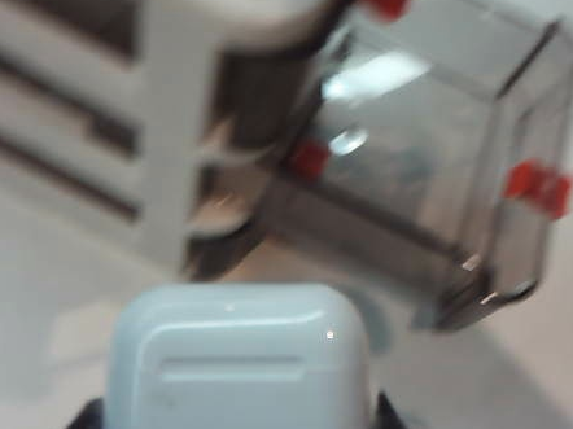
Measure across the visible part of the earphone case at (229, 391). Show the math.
Actual span ≈ 4.5 cm
Edges: (106, 391), (371, 391)
Apparent span = 371 - 106 = 265 px
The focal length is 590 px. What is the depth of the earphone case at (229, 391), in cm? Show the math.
Distance from the camera = focal length * actual span / apparent span = 590 * 4.5 / 265 = 10.0 cm
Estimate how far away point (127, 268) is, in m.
0.255
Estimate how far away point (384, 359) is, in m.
0.257
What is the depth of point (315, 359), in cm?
10.0
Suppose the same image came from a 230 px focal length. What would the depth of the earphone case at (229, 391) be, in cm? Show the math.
Distance from the camera = focal length * actual span / apparent span = 230 * 4.5 / 265 = 3.9 cm
